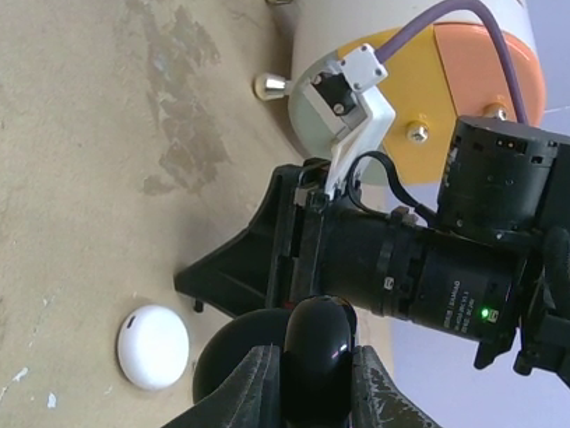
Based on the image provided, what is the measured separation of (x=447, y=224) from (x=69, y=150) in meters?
0.207

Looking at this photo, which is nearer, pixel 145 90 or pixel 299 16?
pixel 145 90

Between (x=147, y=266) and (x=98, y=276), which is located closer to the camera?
(x=98, y=276)

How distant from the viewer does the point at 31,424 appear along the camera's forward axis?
0.257m

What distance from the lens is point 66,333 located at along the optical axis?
11.20 inches

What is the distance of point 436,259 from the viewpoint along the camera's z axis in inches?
11.29

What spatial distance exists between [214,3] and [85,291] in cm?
29.0

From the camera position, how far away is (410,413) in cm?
9.1

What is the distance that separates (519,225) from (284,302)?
0.140 metres

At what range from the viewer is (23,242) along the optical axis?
0.273 metres

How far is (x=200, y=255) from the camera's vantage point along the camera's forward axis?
40.3cm

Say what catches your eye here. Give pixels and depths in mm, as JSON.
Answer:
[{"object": "black disc", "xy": [320, 340], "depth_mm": 141}]

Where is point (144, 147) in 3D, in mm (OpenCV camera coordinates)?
(-90, -42, 369)

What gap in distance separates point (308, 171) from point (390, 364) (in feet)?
1.912

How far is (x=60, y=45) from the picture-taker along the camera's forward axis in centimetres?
31.9

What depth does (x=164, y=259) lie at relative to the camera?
0.366 m

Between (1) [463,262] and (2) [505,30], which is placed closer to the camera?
(1) [463,262]

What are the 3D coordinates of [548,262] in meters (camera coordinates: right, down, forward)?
(0.132, 0.024, 0.259)
